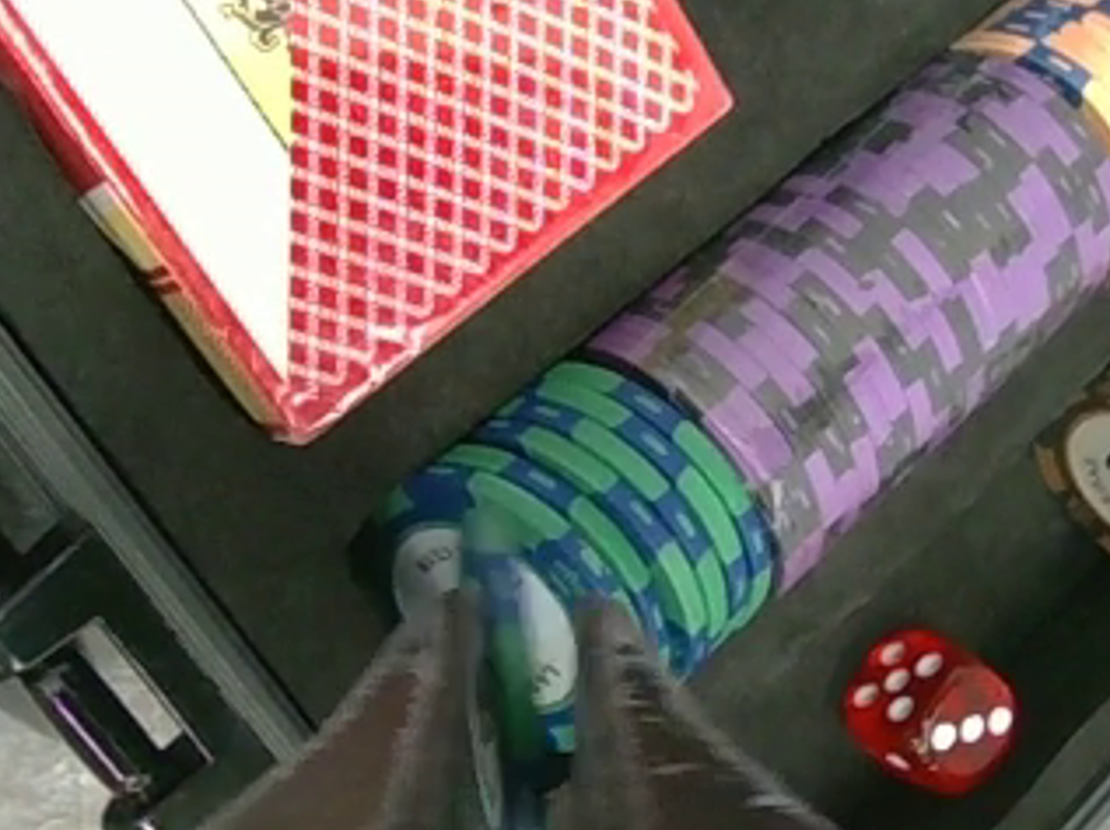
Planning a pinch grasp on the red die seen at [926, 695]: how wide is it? 0.9 inches
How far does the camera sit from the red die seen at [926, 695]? 8.5 inches
